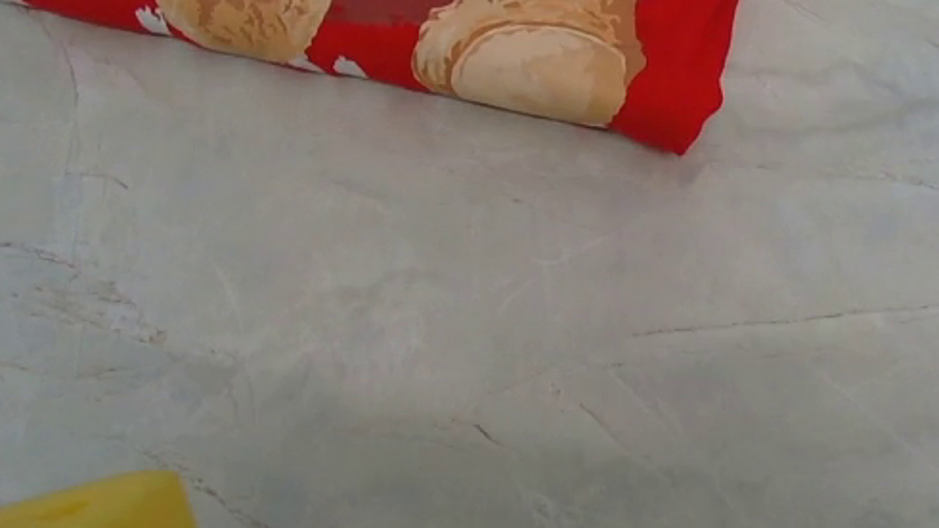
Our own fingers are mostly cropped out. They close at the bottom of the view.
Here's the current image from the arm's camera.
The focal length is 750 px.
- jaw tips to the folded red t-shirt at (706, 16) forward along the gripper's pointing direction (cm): 14.5
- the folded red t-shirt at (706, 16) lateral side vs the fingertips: right
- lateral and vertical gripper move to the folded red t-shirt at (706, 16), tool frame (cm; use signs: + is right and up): (4.0, 3.4)
